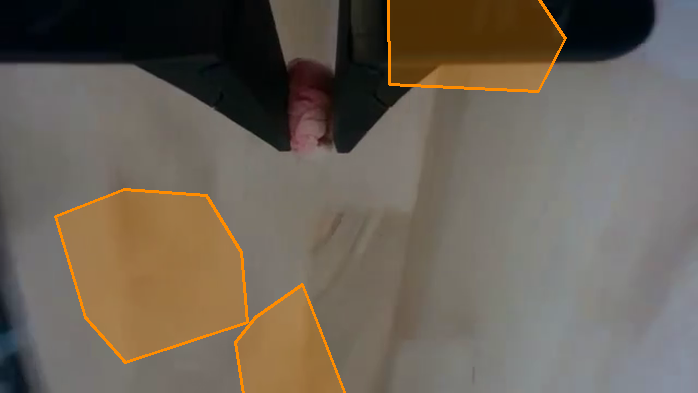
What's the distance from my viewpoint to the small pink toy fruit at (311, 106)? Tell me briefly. The depth is 3.7 inches.
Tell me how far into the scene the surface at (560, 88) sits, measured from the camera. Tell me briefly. 5.9 inches or so.
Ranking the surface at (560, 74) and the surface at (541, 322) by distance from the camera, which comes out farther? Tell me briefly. The surface at (541, 322), it's more distant.
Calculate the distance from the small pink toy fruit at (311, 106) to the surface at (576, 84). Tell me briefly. roughly 4.8 inches
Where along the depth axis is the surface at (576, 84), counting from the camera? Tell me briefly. Looks like 5.9 inches.
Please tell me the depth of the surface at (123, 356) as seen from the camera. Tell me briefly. 8.3 inches.
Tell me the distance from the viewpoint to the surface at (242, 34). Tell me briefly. 2.6 inches, roughly.
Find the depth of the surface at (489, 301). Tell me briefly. The surface at (489, 301) sits about 7.6 inches away.
